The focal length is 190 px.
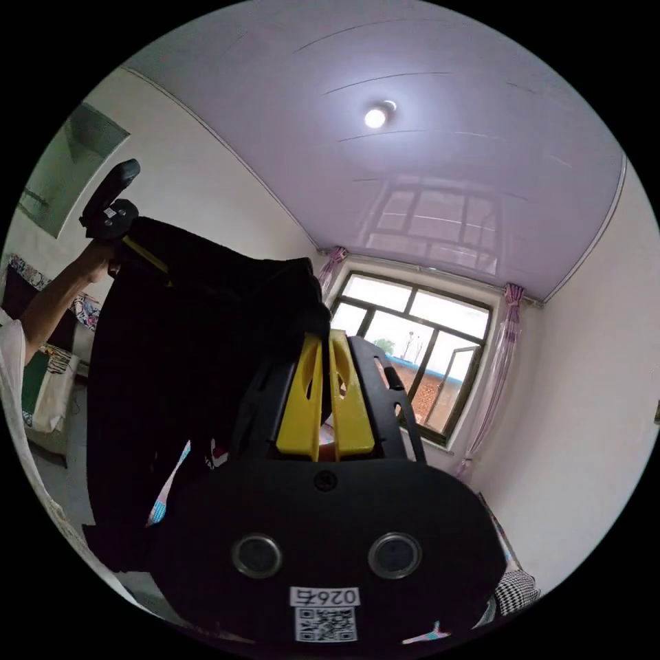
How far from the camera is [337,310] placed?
9.374 feet
